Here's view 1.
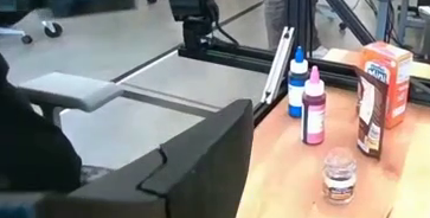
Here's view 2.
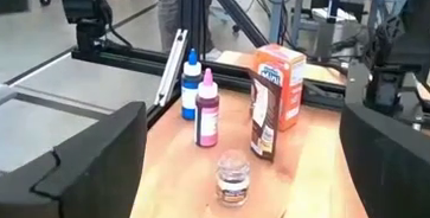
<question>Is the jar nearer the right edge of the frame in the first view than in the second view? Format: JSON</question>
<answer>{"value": "yes"}</answer>
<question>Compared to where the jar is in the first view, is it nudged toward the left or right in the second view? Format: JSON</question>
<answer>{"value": "left"}</answer>
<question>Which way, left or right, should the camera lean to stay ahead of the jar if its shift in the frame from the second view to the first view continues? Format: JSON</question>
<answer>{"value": "right"}</answer>
